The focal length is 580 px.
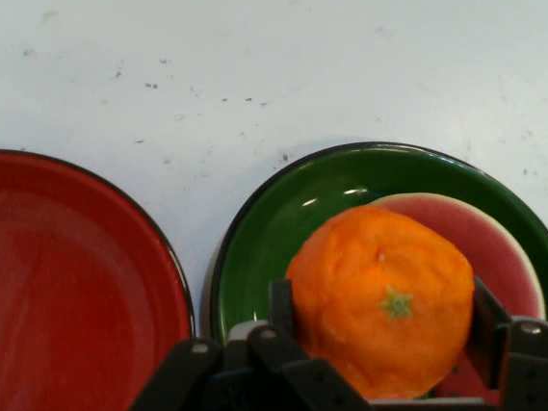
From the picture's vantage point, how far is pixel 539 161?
43.0 cm

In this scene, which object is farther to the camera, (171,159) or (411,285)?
(171,159)

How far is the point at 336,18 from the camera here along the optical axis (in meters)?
0.472

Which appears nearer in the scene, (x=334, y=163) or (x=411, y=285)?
(x=411, y=285)

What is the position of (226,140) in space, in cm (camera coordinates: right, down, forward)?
(-3.4, -4.7, 41.3)

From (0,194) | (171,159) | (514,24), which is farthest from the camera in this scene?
(514,24)

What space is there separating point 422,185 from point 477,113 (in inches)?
3.80

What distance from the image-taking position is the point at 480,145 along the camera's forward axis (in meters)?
0.431

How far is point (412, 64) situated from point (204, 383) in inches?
15.15

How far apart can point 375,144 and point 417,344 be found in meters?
0.238

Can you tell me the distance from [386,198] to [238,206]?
9.8 cm

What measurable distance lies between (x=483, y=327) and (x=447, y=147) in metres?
0.288

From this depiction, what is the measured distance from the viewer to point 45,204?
1.163ft

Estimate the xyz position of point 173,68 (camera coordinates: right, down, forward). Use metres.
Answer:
(-0.075, -0.102, 0.435)

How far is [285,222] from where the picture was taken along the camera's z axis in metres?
0.375

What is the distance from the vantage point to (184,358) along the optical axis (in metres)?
0.127

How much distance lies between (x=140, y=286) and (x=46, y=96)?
0.165 meters

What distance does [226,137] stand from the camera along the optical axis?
41.4 cm

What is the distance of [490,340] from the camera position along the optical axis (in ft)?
0.500

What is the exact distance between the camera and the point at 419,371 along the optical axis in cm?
15.6

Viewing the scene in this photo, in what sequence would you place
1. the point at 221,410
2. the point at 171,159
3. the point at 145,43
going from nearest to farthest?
the point at 221,410
the point at 171,159
the point at 145,43

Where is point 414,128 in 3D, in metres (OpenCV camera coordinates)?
(0.104, -0.057, 0.432)

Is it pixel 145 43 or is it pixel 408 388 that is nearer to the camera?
pixel 408 388
